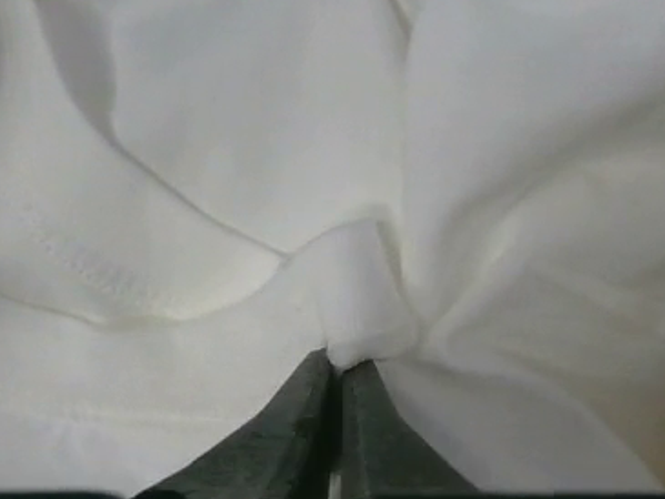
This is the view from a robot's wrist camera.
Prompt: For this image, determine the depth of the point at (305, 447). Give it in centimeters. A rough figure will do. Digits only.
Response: 9

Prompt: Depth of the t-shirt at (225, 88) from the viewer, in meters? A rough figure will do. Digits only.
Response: 0.16

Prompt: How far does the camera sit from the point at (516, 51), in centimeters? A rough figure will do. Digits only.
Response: 13

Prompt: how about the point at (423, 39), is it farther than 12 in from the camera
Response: No.

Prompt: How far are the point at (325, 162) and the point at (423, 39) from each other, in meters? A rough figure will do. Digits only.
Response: 0.03

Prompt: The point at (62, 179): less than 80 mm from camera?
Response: No.

